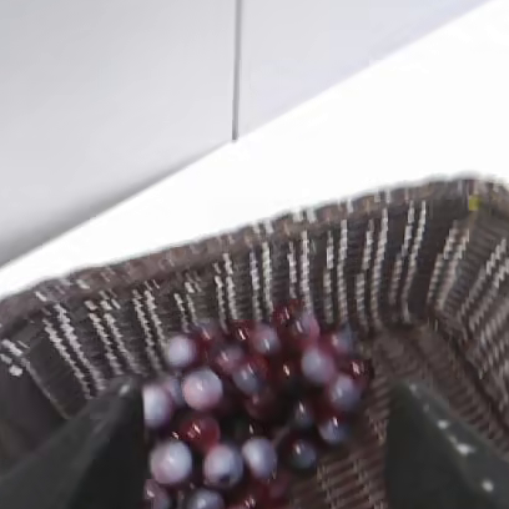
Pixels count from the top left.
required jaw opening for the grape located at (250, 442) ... 0.6 in.
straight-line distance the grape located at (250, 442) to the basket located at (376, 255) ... 5.1 in.
